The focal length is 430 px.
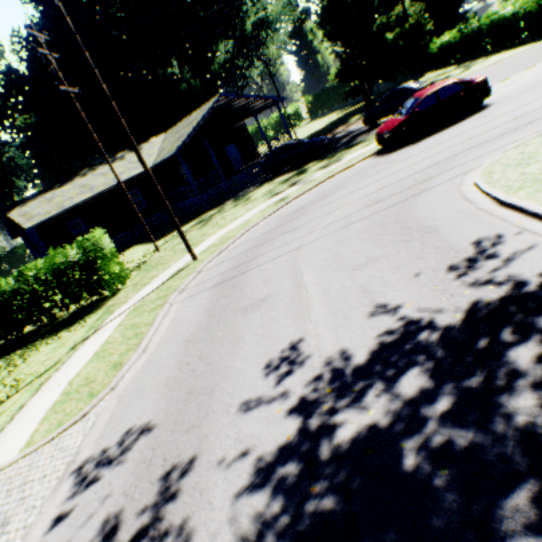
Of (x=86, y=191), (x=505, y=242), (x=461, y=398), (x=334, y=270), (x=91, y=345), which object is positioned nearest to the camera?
(x=461, y=398)

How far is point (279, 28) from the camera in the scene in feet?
215

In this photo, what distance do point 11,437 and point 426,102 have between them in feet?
63.7

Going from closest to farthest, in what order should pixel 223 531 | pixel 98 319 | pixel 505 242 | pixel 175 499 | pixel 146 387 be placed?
pixel 223 531, pixel 175 499, pixel 505 242, pixel 146 387, pixel 98 319

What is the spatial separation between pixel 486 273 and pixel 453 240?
1702 mm

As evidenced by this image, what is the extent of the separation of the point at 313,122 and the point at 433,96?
189ft

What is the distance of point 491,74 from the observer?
27.5 m

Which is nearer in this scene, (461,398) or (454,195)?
(461,398)

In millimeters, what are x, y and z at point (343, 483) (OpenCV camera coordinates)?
(746, 2226, 4461)

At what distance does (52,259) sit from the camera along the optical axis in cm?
1753

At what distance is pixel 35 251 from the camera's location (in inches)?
1359

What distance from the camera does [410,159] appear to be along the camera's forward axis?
1641 cm

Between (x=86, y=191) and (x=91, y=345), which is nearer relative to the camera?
(x=91, y=345)

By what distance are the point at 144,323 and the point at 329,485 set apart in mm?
8826

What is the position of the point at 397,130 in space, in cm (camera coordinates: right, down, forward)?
(548, -616, 1933)

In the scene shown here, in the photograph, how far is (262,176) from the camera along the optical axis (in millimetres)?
32112

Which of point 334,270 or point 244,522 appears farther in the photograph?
point 334,270

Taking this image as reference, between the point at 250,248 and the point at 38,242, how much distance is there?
74.7 ft

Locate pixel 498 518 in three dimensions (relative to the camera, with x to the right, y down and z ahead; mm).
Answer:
(1838, 2019, 3554)

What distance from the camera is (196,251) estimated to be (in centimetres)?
1830

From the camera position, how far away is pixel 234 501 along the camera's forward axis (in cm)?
483

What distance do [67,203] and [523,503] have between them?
3139cm

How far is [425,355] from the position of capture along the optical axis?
580 cm
